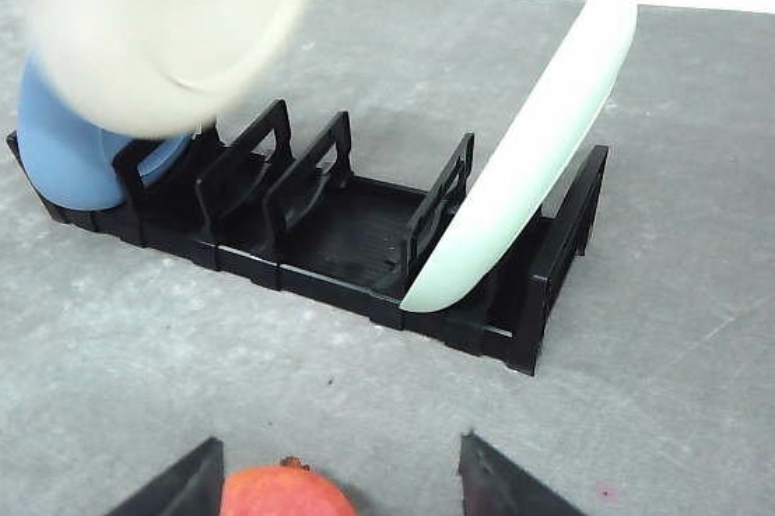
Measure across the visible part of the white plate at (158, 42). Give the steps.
Physical size ~ 12.6 cm
Edge pixels: (31, 55), (274, 55)
Size in the image = 274 - 31 = 243 px
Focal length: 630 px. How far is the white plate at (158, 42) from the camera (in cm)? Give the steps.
Depth = focal length * physical size / size in the image = 630 * 12.6 / 243 = 32.7 cm
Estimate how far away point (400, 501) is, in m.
0.322
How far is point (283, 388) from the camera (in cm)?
37.6
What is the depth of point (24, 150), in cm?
38.2
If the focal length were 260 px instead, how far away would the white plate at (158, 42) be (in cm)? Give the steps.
Depth = focal length * physical size / size in the image = 260 * 12.6 / 243 = 13.5 cm
